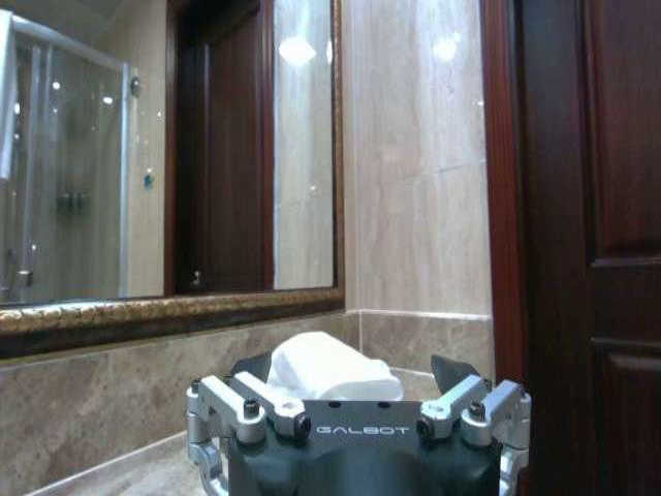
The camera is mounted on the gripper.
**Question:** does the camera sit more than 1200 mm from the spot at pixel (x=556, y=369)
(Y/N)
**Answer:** N

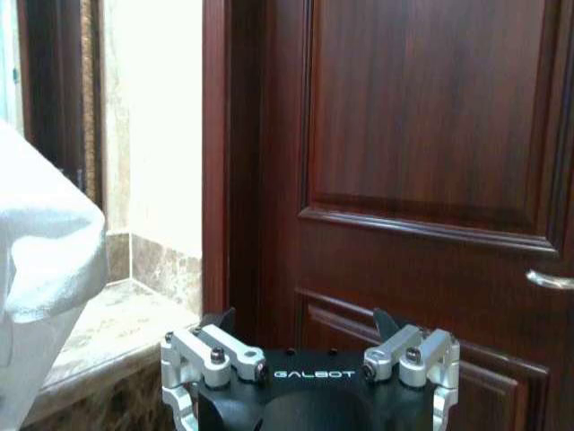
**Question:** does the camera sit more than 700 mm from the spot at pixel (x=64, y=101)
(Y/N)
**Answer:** Y

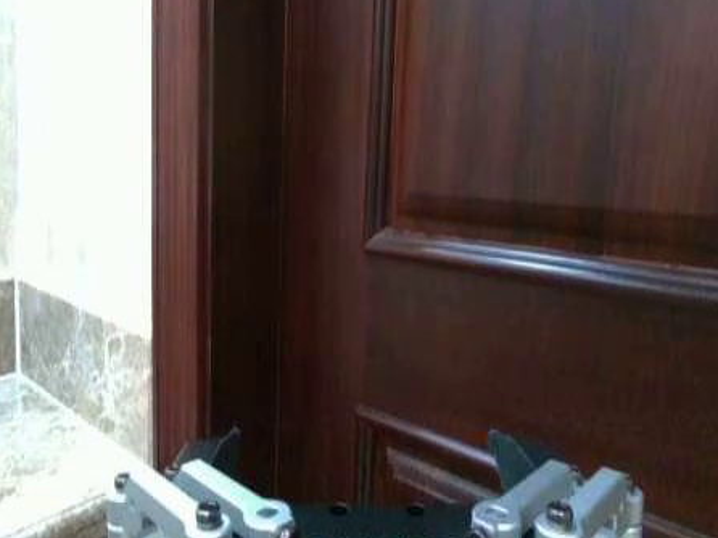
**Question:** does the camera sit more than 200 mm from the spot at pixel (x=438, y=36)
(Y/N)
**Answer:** Y

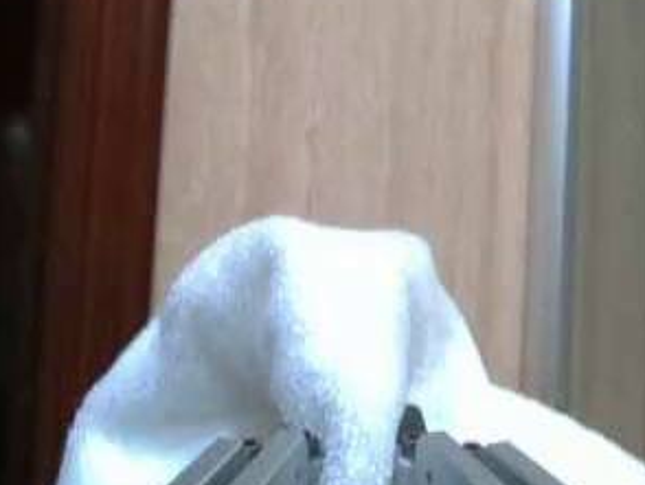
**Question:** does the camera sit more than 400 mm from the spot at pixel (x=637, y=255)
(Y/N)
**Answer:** Y

